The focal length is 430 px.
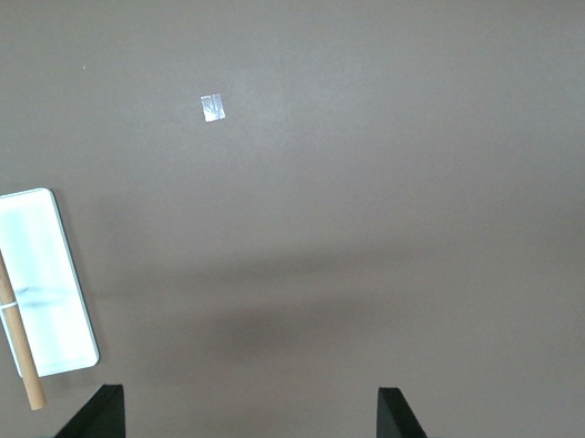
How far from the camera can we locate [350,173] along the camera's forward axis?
55.1 centimetres

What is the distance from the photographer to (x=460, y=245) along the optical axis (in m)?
0.571

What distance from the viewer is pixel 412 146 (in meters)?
0.551

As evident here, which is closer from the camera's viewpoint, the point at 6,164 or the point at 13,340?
the point at 13,340

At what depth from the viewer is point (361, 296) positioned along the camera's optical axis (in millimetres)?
572

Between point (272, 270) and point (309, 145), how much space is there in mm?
166

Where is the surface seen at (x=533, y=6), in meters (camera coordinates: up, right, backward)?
(0.260, 0.294, -0.539)

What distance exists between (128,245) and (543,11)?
593 millimetres

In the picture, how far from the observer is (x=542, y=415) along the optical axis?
1.994ft

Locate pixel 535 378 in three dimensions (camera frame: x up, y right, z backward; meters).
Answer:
(-0.224, 0.340, -0.600)

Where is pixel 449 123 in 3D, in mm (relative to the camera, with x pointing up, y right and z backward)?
(120, 197, -550)

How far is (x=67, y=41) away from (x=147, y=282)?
0.310m

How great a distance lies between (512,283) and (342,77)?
354 mm

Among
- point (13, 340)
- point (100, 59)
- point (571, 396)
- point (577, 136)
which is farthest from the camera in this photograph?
point (571, 396)

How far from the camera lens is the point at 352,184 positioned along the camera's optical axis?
0.553m

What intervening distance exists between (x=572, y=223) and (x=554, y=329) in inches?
5.83

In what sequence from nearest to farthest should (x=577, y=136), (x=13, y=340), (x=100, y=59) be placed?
(x=13, y=340)
(x=100, y=59)
(x=577, y=136)

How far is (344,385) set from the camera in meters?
0.586

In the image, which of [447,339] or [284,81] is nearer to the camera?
[284,81]

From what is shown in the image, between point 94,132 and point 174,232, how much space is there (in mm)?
157

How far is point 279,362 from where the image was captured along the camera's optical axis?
0.576 meters

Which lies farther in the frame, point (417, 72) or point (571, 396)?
point (571, 396)

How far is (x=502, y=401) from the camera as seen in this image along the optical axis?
0.602 m
